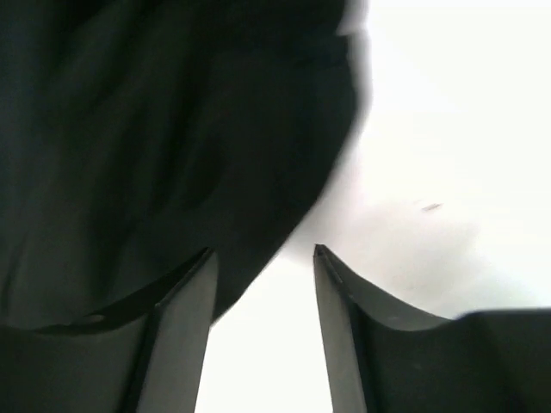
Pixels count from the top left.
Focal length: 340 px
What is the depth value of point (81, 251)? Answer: The depth is 0.229 m.
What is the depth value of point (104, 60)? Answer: The depth is 0.174 m.
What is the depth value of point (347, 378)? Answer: The depth is 0.079 m.
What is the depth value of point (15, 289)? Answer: The depth is 0.258 m.
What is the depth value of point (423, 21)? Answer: The depth is 0.123 m.
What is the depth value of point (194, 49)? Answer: The depth is 0.157 m.
